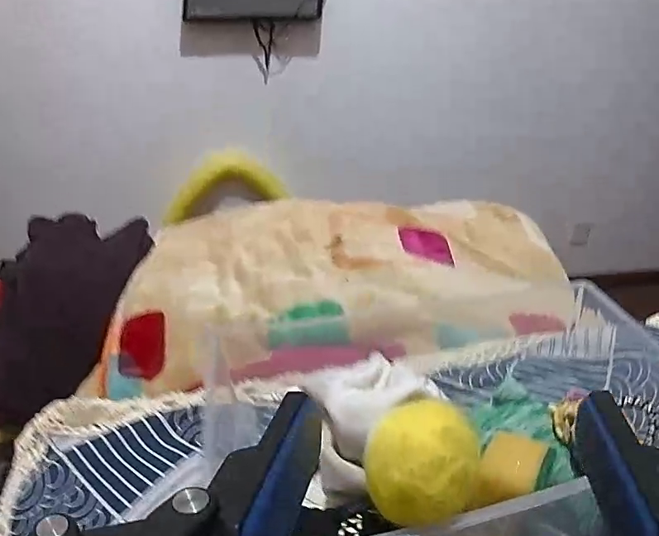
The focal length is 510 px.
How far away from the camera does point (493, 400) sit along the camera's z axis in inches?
11.28

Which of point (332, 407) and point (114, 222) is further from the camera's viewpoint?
point (114, 222)

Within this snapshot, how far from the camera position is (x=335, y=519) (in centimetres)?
18.1

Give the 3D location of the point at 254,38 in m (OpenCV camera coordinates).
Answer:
(-0.246, -0.656, 1.368)

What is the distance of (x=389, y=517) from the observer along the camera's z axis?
0.549 ft

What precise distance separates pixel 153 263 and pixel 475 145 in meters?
1.207

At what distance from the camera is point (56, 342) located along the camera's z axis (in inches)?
24.22

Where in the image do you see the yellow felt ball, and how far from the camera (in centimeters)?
[423,464], 16.1 centimeters

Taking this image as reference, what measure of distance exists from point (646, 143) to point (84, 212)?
2.054 m

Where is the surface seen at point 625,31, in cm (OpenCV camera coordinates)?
(102.2, -87.9, 146.8)

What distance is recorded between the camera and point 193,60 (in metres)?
1.373

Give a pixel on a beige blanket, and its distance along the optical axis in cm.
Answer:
(343, 276), 69.9 cm

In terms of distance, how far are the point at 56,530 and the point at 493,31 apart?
5.493 feet

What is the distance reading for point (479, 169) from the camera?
163.5 cm

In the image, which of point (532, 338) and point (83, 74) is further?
point (83, 74)

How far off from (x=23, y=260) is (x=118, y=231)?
0.193 m

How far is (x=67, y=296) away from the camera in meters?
0.661

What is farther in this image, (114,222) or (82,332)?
(114,222)

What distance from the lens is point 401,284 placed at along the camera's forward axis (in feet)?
2.207
